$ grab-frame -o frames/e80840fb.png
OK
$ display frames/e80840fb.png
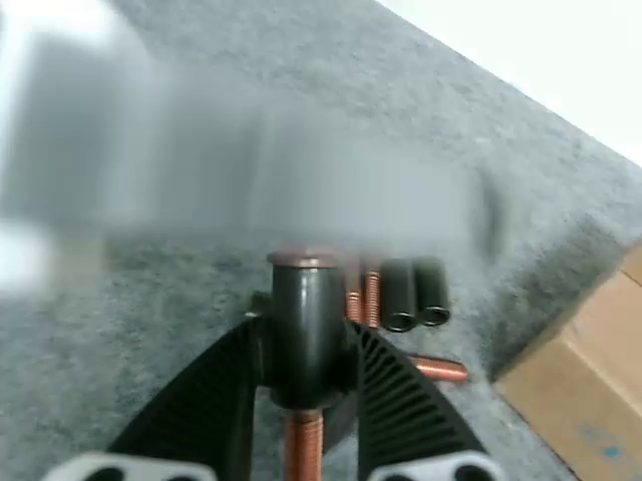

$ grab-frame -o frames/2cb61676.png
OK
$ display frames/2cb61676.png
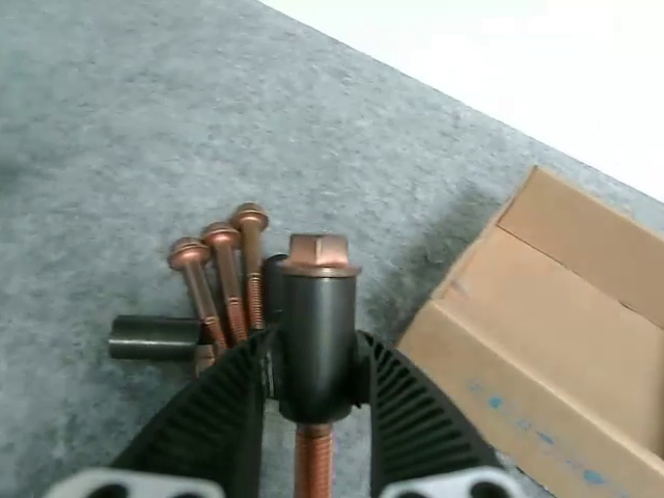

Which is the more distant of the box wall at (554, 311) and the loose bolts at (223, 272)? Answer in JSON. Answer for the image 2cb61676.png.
{"answer": "box wall"}
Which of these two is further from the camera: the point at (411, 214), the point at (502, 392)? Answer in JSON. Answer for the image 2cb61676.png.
{"answer": "point at (411, 214)"}
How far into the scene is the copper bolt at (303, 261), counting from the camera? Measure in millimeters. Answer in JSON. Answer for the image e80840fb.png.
{"answer_mm": 110}
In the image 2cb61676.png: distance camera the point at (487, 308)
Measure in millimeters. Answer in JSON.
{"answer_mm": 252}
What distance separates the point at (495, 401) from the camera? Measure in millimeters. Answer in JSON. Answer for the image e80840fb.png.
{"answer_mm": 203}
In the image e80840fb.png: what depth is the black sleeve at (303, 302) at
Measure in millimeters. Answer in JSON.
{"answer_mm": 110}
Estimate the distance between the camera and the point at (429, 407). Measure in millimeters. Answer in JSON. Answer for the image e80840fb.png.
{"answer_mm": 90}
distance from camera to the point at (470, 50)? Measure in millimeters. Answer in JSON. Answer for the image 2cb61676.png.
{"answer_mm": 383}
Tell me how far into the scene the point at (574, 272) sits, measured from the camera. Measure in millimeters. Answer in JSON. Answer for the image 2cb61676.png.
{"answer_mm": 290}
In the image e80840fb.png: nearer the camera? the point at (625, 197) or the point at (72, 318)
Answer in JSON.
{"answer": "point at (72, 318)"}
